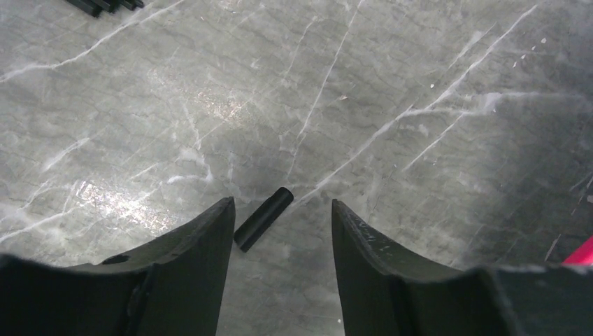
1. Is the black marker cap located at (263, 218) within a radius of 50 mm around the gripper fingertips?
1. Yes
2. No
1. Yes
